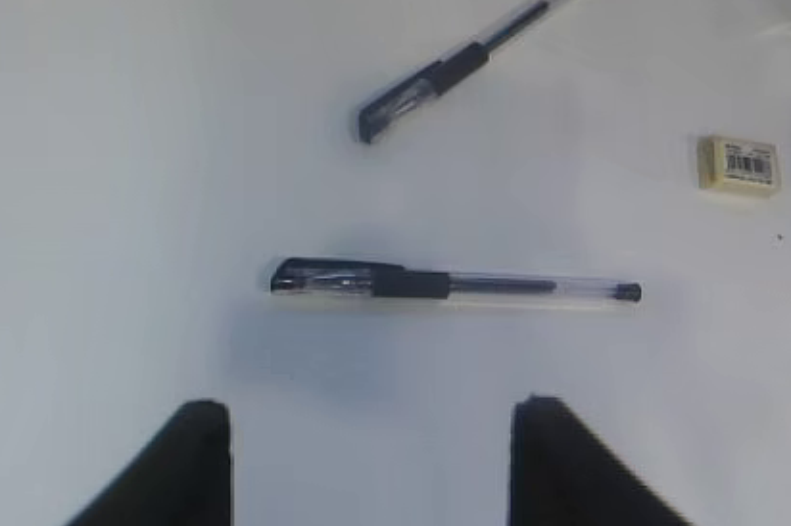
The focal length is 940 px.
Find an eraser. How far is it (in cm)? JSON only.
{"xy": [738, 162], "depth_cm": 40.5}
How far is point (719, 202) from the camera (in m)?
0.410
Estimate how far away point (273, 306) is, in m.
0.338
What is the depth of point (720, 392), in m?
0.383
